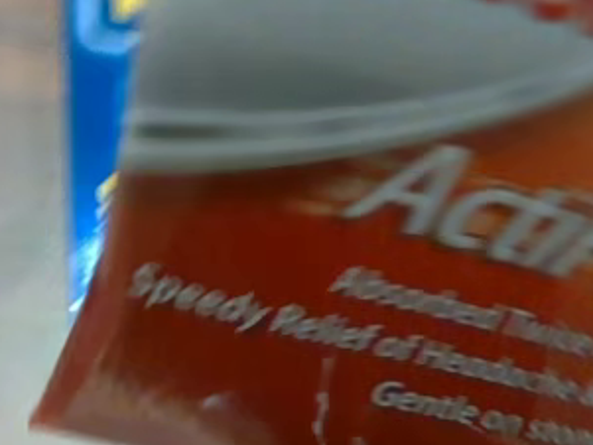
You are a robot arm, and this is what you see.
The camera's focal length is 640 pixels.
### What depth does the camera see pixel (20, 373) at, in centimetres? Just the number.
15.0

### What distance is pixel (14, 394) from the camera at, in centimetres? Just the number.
15.3

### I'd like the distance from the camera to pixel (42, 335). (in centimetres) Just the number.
14.6

